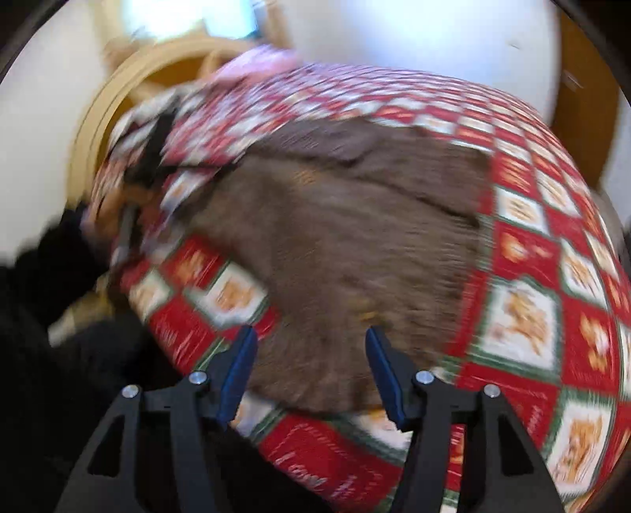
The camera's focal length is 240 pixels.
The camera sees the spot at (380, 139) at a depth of 0.362m.
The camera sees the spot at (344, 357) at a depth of 0.180m.
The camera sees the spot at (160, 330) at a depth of 0.226m.
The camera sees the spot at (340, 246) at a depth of 0.250m.
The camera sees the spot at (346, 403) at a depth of 0.156m.
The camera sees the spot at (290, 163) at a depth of 0.363m.
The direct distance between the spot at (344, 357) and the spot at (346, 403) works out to 0.037m.
